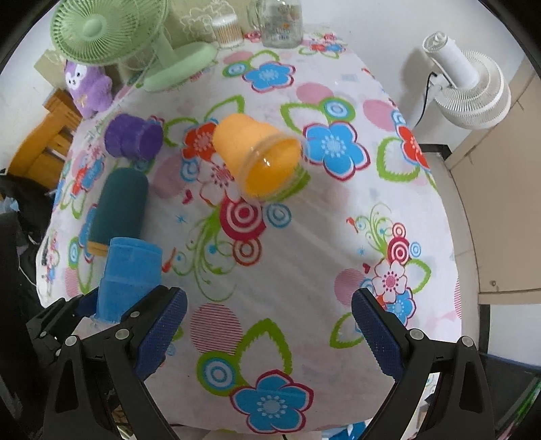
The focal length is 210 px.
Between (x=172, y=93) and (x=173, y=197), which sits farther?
(x=172, y=93)

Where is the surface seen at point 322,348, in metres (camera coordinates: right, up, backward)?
(0.052, -0.113, -0.174)

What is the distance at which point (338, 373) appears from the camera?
165mm

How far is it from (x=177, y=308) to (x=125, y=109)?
0.449 metres

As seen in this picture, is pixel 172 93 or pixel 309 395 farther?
pixel 172 93

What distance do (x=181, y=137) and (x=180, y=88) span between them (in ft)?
0.459

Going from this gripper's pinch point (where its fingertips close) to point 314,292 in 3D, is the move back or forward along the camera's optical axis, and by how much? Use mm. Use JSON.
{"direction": "forward", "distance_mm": 59}

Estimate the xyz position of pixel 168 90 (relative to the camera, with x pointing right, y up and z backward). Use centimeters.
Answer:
(-19.0, 26.8, -29.5)

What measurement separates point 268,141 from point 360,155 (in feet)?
0.410

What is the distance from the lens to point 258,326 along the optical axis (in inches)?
7.37

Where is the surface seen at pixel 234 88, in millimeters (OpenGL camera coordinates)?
(-53, 223, -267)

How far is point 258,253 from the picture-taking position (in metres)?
0.204

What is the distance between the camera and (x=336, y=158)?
8.52 inches

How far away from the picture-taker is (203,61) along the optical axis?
0.961 feet

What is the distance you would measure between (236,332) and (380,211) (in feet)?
0.634

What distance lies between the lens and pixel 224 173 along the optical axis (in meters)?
0.230

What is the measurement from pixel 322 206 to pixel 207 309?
158 mm

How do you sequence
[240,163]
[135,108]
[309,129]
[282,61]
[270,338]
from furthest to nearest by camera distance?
[135,108] → [282,61] → [309,129] → [270,338] → [240,163]

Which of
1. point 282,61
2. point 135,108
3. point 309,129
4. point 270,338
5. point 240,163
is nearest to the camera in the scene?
point 240,163

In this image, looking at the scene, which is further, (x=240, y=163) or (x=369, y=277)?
(x=369, y=277)

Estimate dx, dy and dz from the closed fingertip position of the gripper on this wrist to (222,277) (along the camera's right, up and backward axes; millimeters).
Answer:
(-48, -9, -74)

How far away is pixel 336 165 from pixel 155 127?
0.781 feet

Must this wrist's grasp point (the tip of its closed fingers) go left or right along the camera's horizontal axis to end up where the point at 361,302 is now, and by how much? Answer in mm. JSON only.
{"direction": "right", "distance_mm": 49}

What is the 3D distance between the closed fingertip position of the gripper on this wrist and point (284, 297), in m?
0.068

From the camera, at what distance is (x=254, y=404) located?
0.166 metres

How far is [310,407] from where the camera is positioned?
0.519 feet

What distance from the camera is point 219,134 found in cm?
18.6
